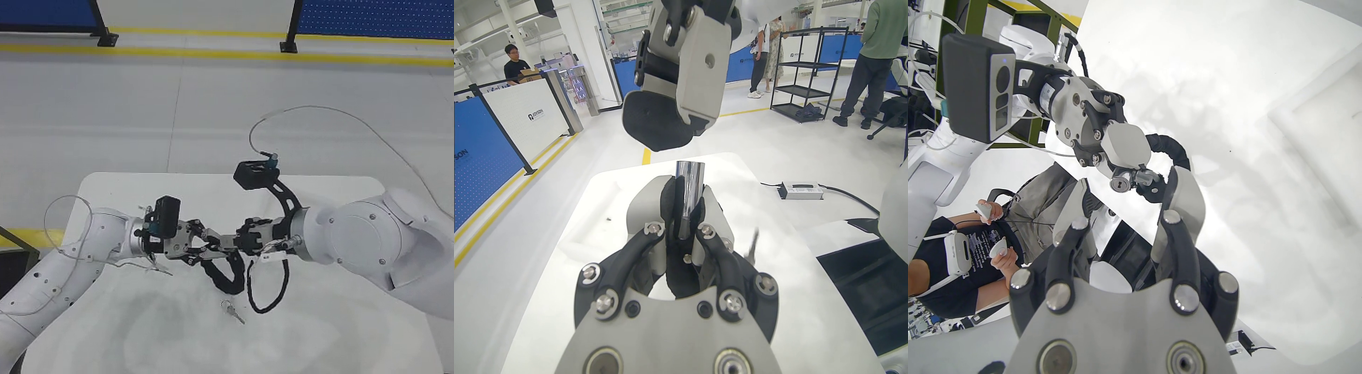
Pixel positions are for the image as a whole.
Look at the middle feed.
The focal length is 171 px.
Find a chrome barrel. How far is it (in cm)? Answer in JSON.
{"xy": [689, 191], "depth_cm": 10.1}
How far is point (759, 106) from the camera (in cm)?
302.4
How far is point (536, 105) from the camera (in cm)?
261.4
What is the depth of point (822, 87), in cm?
325.8
